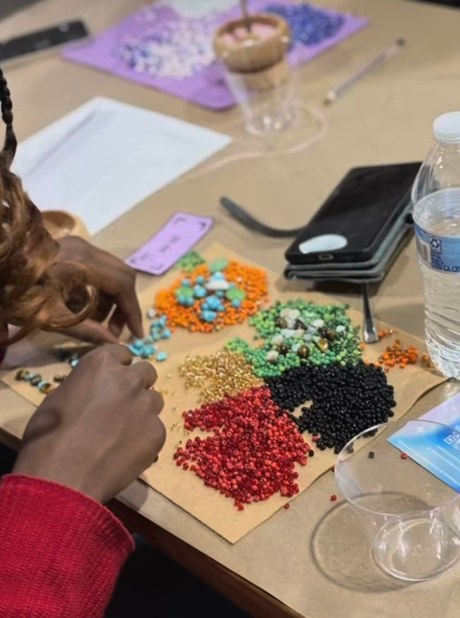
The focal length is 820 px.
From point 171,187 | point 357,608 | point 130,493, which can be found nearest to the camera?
point 357,608

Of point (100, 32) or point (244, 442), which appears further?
point (100, 32)

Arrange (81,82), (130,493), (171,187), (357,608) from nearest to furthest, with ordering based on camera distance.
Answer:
(357,608) < (130,493) < (171,187) < (81,82)

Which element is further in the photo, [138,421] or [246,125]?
[246,125]

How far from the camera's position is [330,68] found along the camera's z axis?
1.49 m

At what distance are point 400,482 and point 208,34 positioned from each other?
1.17 m

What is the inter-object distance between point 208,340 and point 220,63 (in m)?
0.69

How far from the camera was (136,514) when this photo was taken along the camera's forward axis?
2.78 feet

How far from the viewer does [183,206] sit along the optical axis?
127cm

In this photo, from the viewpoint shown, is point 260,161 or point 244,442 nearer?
point 244,442

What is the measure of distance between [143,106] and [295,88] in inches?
11.5

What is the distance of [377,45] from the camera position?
1.51m

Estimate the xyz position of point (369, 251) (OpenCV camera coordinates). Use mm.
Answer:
(171, -70, 997)

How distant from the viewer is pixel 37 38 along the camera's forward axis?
177 cm

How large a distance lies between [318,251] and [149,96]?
2.25ft

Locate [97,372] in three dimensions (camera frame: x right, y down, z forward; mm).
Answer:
(-144, 69, 894)

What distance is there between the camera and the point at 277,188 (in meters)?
1.25

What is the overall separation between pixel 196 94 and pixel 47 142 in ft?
0.94

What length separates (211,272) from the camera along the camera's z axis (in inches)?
43.7

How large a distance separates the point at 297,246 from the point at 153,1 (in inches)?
41.3

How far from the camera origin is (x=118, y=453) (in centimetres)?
83

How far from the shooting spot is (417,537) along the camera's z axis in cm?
76

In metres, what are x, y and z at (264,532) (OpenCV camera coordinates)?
(0.03, 0.21, 0.78)
